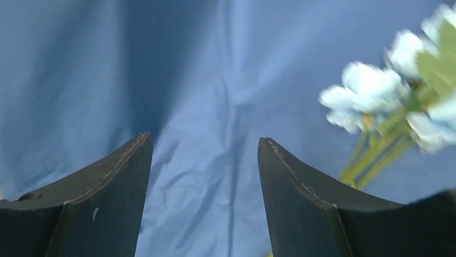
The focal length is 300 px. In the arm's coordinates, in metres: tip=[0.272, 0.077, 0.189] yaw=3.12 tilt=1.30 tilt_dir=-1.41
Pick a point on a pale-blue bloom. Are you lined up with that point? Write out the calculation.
Pale-blue bloom: at (372, 92)
Going straight down, the gripper lands at: (313, 183)
Offset right in the picture ~ 0.068 m
Offset up in the picture ~ 0.060 m
Picture right, in the arm's axes = (cos(yaw), sin(yaw)) = (cos(3.12), sin(3.12)) = (-1.000, 0.022)
Picture up, in the arm's axes = (-sin(yaw), cos(yaw)) = (-0.022, -1.000)
Move = offset right * picture right + offset up * picture up = 0.068 * (-1.000, 0.022) + 0.060 * (-0.022, -1.000) = (-0.069, -0.059) m
Target = tip + move = (0.272, 0.077) + (-0.069, -0.059) = (0.203, 0.018) m
Distance to move = sqrt((-0.069)**2 + (-0.059)**2) = 0.091 m
Lined up (within 0.02 m)? 0.091 >= 0.02, so no
